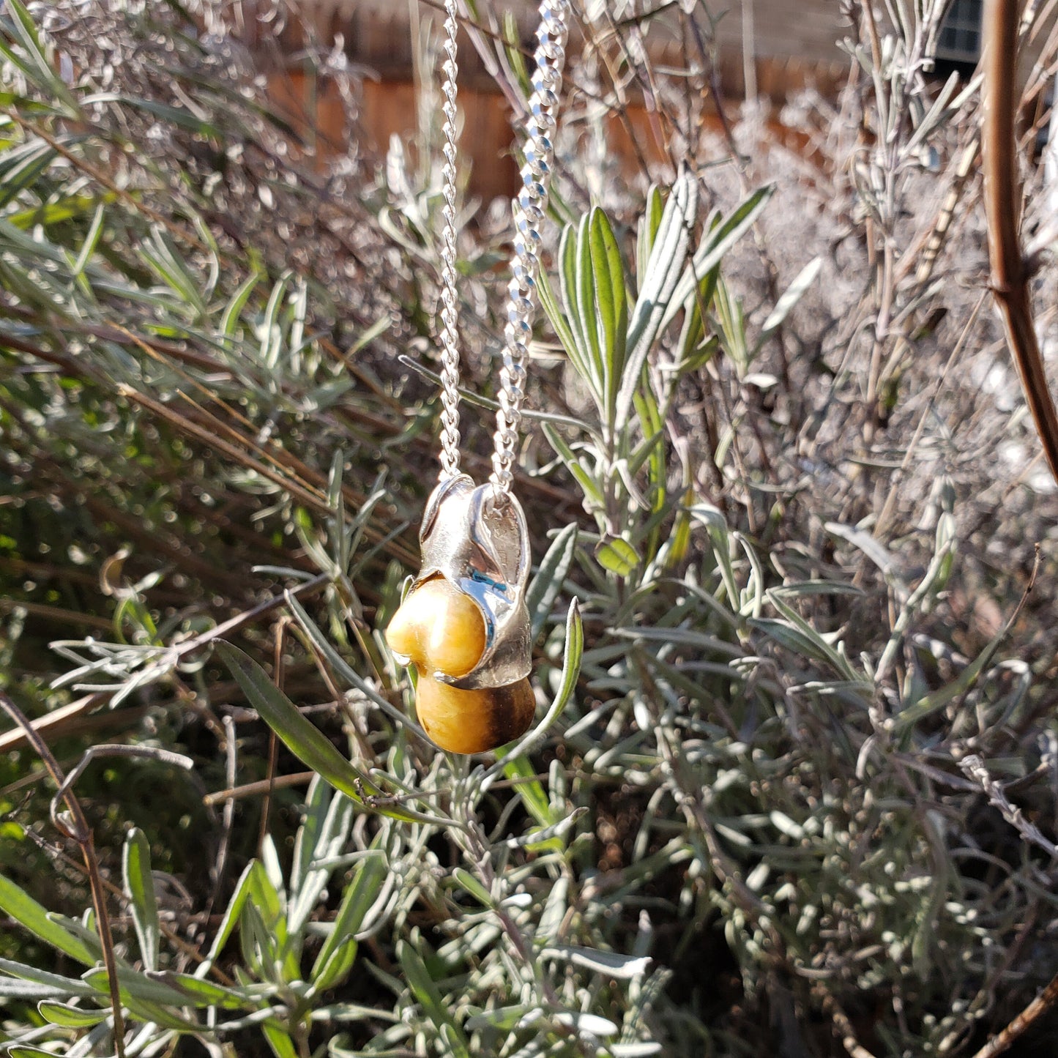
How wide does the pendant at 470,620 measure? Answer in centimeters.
Around 1.9 centimeters, I'd say.
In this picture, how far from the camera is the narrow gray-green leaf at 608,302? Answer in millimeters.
It's roughly 216 millimeters from the lens.
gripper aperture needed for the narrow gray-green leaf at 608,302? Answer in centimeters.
Close to 0.5 centimeters.
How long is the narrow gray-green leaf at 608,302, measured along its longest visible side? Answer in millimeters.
About 31 millimeters.
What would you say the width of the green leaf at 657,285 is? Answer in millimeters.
Approximately 5 millimeters.
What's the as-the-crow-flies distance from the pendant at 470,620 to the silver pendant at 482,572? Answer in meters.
Just about 0.009 meters.
